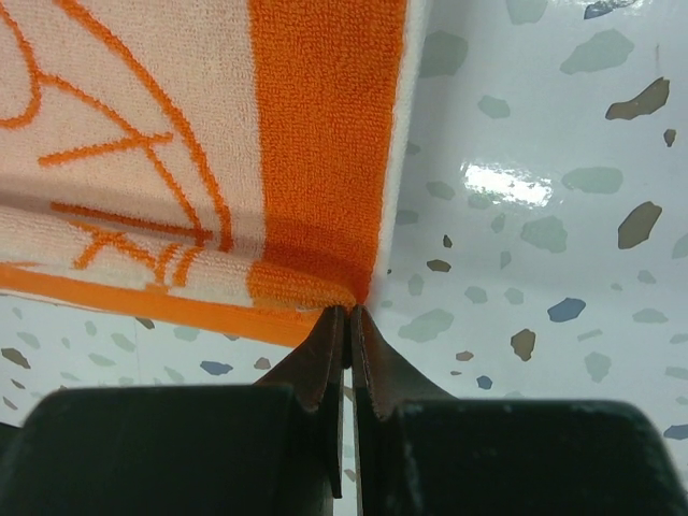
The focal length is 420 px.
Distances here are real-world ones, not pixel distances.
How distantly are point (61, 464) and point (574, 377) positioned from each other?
22.2 centimetres

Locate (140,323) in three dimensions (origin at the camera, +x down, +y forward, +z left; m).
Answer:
(0.033, 0.234, 0.118)

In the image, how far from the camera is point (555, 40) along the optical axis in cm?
13.6

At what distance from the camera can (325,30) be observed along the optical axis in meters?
0.127

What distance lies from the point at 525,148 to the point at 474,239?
41 mm

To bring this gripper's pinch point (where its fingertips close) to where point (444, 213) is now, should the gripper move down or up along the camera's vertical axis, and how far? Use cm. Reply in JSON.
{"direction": "up", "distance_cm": 3.9}

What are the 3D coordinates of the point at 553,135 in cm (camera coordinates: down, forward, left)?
(-4.6, 15.1, -7.2)

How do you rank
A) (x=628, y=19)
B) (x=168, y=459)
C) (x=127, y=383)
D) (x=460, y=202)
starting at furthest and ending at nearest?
(x=127, y=383), (x=460, y=202), (x=628, y=19), (x=168, y=459)

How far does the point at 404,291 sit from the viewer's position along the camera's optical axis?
0.196 metres

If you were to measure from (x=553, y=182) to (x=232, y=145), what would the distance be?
0.395 feet

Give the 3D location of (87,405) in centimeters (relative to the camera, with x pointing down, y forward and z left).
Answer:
(1.1, 3.3, 2.1)

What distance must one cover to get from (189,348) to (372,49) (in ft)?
0.611

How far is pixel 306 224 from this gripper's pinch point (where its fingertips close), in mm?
40

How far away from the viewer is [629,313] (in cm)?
18.3

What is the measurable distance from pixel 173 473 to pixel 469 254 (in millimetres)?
164

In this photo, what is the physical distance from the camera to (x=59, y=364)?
0.872 feet

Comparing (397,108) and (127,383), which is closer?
(397,108)

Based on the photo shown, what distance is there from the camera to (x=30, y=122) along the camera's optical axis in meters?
0.161

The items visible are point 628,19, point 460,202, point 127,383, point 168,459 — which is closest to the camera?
point 168,459

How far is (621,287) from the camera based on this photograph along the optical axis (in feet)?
0.581

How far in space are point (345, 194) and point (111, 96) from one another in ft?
0.302

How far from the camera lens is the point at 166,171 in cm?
16.4

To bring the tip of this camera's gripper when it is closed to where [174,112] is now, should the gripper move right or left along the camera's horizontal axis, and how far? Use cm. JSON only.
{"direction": "left", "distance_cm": 6.2}

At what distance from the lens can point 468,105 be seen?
15.0 centimetres

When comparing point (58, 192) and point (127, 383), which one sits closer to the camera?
point (58, 192)

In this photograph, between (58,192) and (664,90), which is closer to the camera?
(664,90)

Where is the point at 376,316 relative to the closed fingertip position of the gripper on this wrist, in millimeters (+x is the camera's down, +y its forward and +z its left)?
(7, 56, -13)
